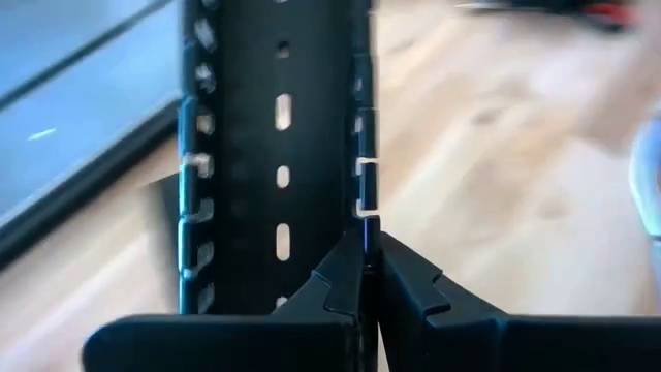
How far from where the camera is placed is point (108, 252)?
26.7cm

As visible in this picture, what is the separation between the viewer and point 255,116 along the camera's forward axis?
0.14 m

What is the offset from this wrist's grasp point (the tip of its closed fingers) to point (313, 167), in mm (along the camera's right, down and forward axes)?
(-18, -27, 27)

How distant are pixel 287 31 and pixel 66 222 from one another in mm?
263

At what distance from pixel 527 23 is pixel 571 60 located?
0.06 meters

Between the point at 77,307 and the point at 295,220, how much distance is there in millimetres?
226

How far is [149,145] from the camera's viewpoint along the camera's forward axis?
0.975ft

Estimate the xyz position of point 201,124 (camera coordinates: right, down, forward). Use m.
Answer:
(-0.048, -0.024, 0.123)

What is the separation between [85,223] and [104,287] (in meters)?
0.06

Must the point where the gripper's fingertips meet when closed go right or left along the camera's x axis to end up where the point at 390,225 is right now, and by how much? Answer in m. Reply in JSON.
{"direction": "right", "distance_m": 0.037}

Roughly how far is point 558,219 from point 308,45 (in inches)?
9.90

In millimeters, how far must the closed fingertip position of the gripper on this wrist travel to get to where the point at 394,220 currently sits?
170

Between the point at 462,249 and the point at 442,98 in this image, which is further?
the point at 442,98

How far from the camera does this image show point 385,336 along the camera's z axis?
83 mm

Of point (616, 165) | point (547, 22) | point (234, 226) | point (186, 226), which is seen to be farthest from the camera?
point (547, 22)

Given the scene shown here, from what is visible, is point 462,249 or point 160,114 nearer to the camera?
point 462,249

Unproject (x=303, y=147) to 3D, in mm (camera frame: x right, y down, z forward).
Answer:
(-12, -17, 137)

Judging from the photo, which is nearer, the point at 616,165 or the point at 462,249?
the point at 462,249

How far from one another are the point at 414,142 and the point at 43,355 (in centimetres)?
33.2

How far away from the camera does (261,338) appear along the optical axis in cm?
3.4

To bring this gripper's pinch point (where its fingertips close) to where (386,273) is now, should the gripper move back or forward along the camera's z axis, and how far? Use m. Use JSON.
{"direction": "back", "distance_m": 0.029}

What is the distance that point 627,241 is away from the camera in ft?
0.87

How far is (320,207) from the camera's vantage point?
13.4 cm

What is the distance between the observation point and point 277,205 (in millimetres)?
135

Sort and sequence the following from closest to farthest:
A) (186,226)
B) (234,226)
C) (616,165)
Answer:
(186,226), (234,226), (616,165)

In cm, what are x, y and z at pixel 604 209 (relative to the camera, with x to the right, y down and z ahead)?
(22.7, 1.7, 27.6)

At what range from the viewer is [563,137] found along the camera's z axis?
305mm
